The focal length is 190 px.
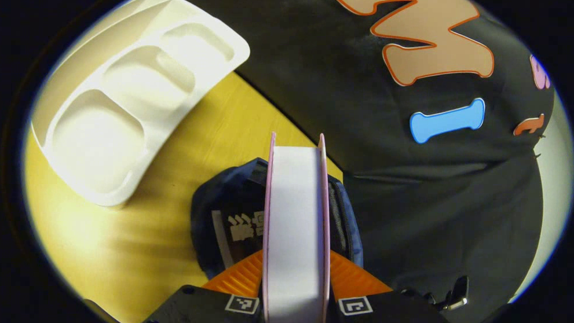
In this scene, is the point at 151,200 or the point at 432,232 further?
the point at 432,232

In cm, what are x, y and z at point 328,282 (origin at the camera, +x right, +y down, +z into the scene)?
(2.3, 7.9, 8.3)

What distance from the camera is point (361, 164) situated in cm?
63.4

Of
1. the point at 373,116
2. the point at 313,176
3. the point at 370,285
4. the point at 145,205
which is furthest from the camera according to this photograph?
the point at 373,116

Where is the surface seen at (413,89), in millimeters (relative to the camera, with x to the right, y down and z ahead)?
(269, -186, 306)

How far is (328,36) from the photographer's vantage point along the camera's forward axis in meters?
0.26

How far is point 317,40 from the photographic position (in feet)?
0.89

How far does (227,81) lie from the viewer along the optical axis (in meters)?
0.38

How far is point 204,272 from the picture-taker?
0.23 m

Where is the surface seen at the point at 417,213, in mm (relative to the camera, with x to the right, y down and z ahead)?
(444, 197, 495)

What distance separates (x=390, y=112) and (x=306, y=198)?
39.8cm

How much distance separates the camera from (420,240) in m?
0.51

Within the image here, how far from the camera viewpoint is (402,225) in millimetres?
519

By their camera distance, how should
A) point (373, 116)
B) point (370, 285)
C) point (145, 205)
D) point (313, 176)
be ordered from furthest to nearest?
point (373, 116) → point (145, 205) → point (313, 176) → point (370, 285)

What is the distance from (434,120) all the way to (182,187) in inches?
23.03

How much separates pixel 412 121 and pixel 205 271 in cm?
57.6

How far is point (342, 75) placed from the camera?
1.096 ft

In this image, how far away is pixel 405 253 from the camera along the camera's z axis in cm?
56.0

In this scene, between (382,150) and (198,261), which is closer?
(198,261)

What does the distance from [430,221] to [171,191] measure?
0.73 meters

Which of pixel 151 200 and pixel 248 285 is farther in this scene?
pixel 151 200

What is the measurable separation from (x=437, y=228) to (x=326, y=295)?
25.97 inches
